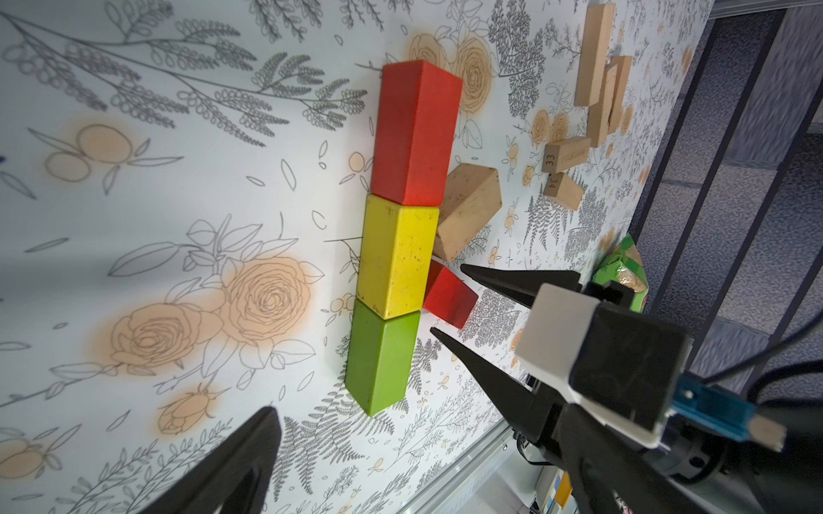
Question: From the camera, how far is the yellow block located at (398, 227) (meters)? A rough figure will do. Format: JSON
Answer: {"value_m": 0.14}

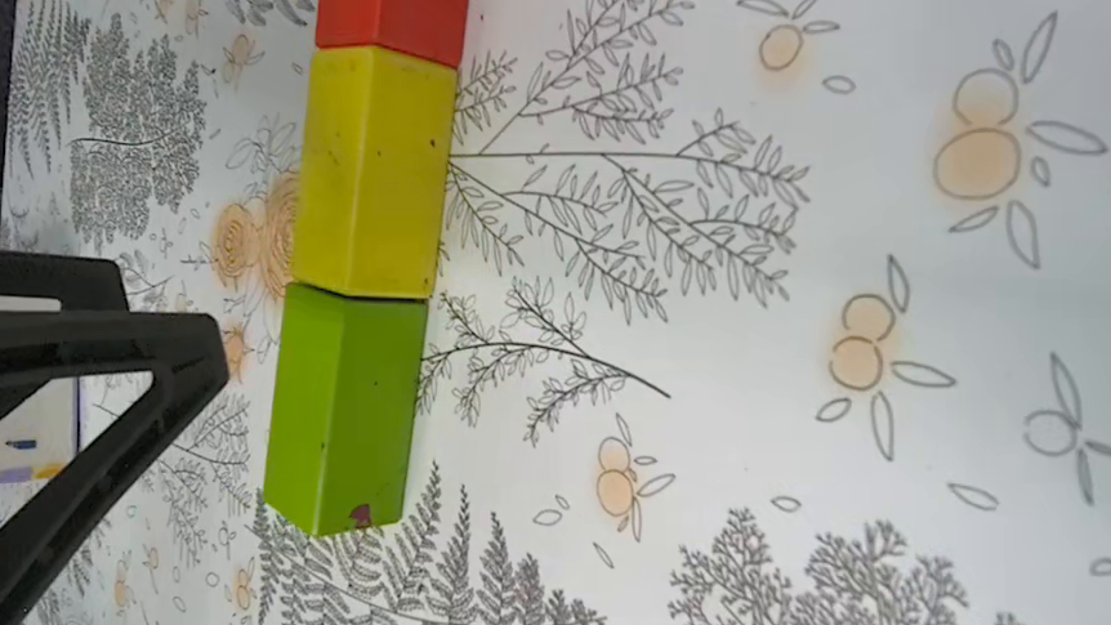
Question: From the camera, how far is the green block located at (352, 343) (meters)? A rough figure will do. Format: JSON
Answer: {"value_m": 0.23}

